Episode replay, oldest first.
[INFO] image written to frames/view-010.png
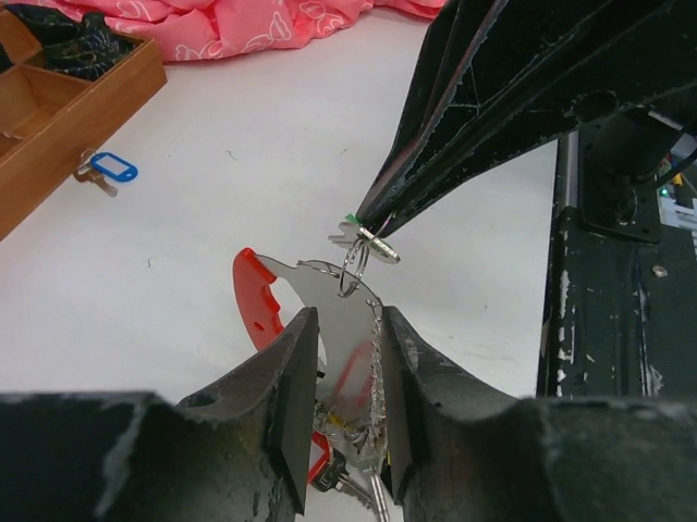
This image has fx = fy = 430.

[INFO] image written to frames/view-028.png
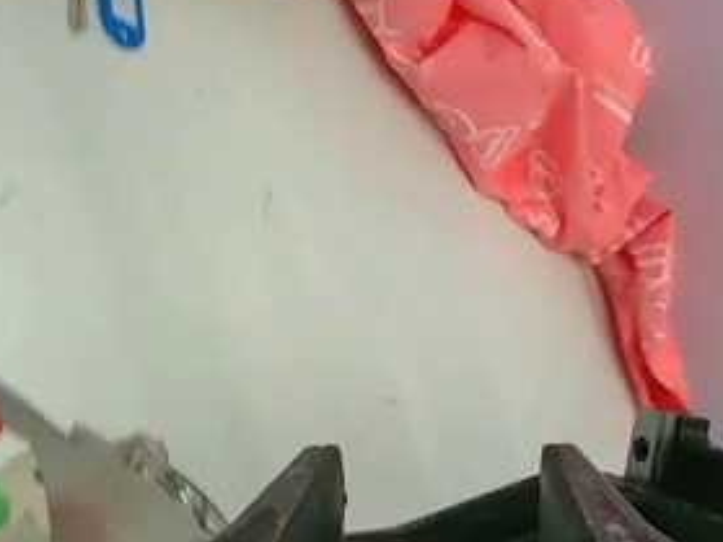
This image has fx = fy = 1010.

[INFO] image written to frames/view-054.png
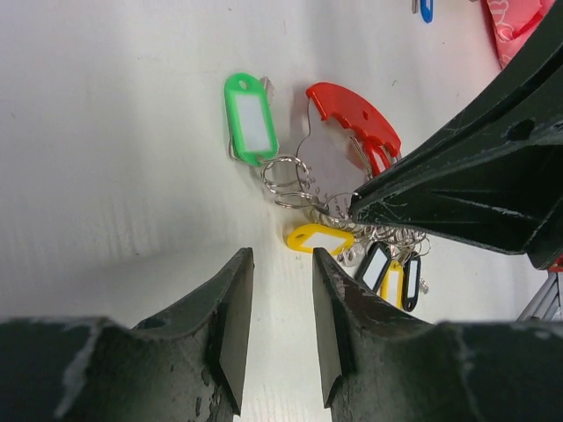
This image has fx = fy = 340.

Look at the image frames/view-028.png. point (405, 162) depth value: 58 cm
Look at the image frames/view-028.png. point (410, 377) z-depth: 51 cm
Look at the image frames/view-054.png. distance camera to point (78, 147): 12 cm
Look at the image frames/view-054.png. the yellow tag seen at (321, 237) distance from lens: 19 cm
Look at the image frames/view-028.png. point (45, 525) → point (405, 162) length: 39 cm
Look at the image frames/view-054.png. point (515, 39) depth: 44 cm
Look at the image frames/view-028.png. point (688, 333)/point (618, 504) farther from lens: Point (688, 333)
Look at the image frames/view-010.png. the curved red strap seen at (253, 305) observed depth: 21 cm
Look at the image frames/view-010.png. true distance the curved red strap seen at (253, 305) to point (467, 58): 15 cm
